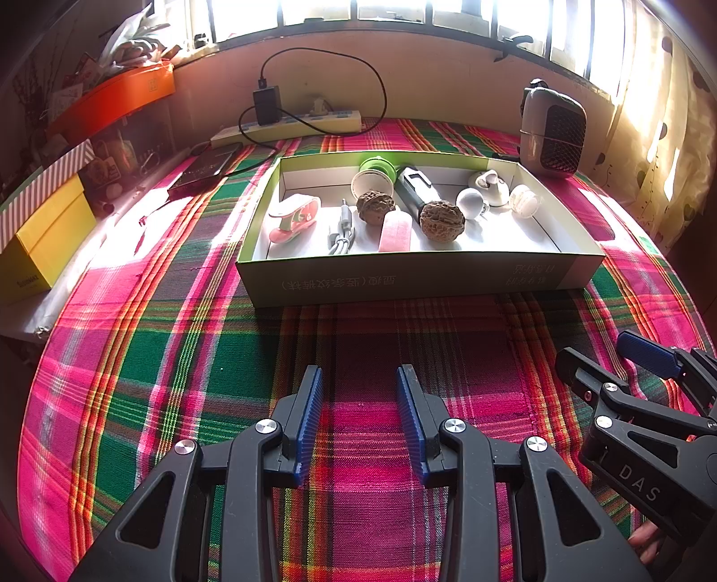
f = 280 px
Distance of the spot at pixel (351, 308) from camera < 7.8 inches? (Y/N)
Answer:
Y
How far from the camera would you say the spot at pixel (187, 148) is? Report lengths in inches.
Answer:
It's roughly 17.5 inches from the lens.
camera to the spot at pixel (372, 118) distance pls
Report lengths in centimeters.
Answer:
I'd say 45.2 centimeters.
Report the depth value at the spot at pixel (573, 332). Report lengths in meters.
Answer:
It's about 0.140 meters away.
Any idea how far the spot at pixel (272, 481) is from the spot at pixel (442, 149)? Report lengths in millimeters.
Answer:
~408 millimeters
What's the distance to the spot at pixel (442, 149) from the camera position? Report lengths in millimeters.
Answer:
335 millimeters, roughly.
